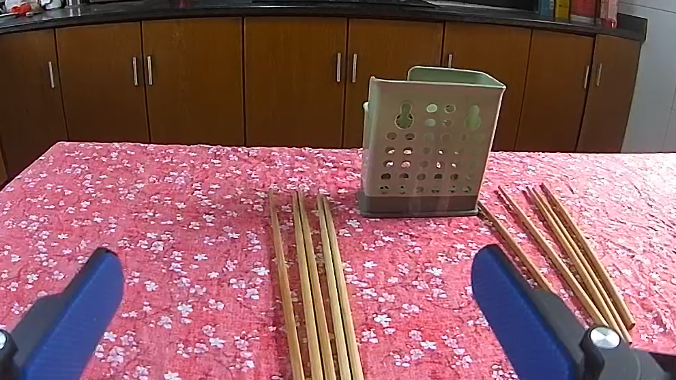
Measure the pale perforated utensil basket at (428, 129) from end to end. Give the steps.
Real size ≈ 15.6 cm
Edges: (426, 215), (436, 67)
Apparent size = √((436 - 426)² + (215 - 67)²) = 148 px
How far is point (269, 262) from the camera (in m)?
0.348
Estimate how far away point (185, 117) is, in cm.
157.6
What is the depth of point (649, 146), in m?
1.560
